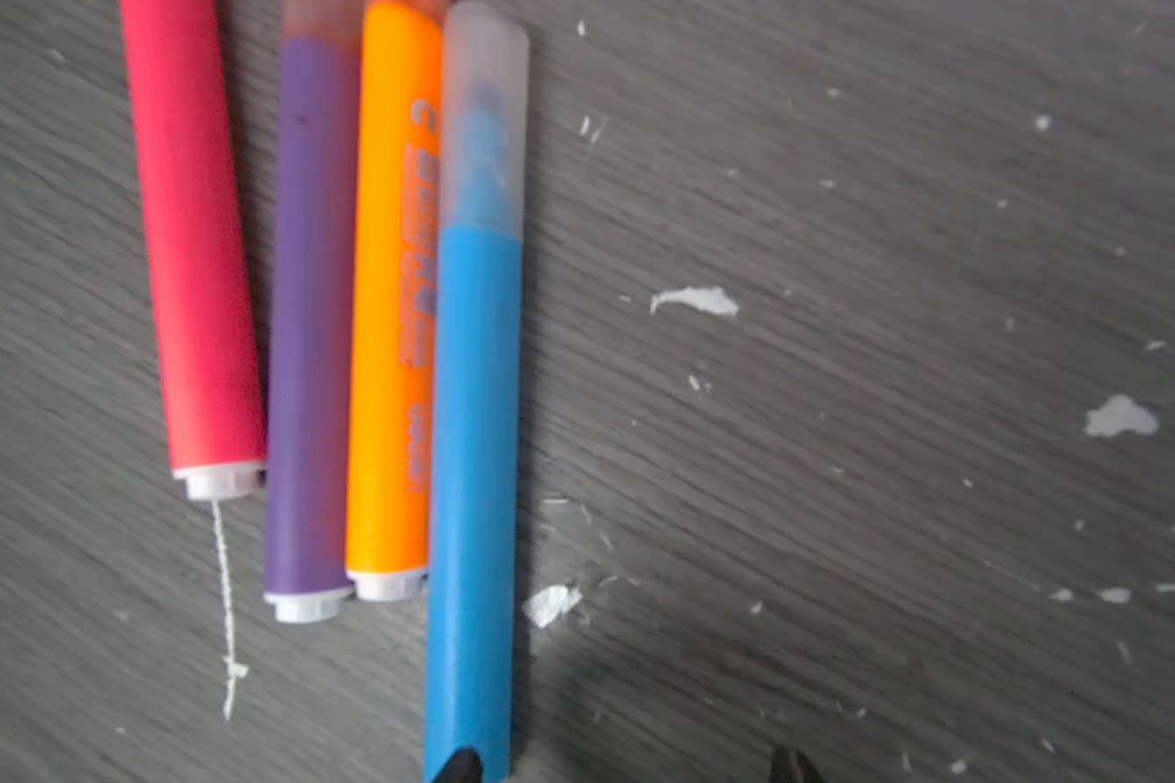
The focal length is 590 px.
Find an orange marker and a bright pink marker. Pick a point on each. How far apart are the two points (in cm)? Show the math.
Orange marker: pixel (389, 318), depth ≈ 10.6 cm
Bright pink marker: pixel (194, 226), depth ≈ 11.1 cm
Offset across the image ≈ 4.3 cm
Depth offset = 11.1 - 10.6 = 0.5 cm
Straight-line distance = sqrt(offset across the image^2 + depth offset^2) = sqrt(4.3^2 + 0.5^2) = 4.3 cm
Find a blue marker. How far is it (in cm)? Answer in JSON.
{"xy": [475, 472], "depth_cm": 10.5}
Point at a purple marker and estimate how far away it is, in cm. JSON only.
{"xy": [312, 318], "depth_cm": 10.8}
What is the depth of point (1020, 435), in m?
0.103
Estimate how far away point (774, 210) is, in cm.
10.8
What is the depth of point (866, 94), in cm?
10.6
